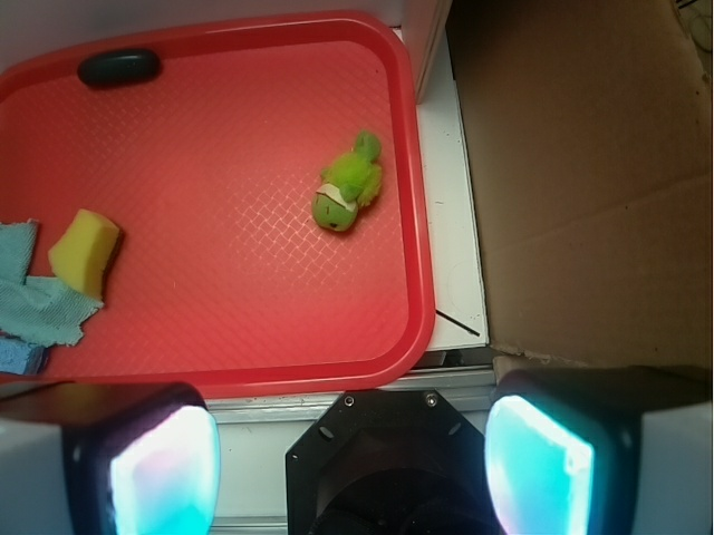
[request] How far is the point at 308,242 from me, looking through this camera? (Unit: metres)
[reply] Around 0.294 metres
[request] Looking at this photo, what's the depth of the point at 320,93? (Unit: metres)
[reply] Around 0.305 metres
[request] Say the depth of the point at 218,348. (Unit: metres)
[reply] Around 0.288 metres
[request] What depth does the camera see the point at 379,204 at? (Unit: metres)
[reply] Around 0.297 metres
